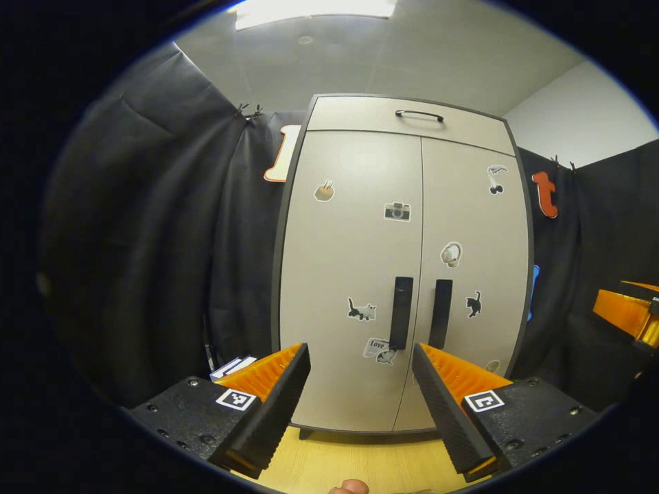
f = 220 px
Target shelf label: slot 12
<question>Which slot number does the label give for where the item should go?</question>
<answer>The label says the item should go in slot 12.</answer>
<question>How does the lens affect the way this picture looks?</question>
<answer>It looks like a wide fisheye view, with curved lines and dark, rounded corners.</answer>
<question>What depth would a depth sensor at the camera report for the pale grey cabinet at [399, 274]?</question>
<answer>0.342 meters</answer>
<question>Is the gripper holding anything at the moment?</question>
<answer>No, the gripper's jaws are open with nothing held between them.</answer>
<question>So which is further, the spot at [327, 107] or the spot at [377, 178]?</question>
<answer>the spot at [327, 107]</answer>
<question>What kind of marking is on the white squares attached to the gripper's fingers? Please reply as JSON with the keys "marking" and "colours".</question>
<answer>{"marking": "square code-like tag pattern", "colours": ["black", "white"]}</answer>
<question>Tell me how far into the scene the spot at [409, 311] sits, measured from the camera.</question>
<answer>0.317 meters</answer>
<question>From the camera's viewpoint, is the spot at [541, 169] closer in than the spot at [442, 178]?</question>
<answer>nope</answer>
